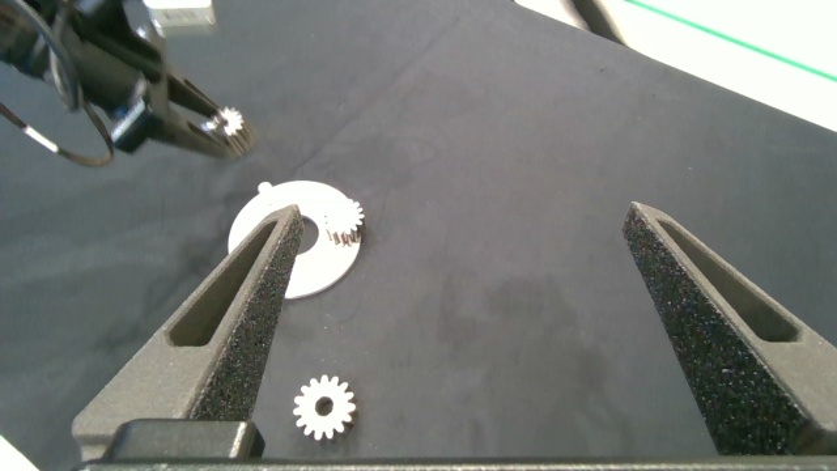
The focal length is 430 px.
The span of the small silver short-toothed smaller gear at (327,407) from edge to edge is 0.052 m.
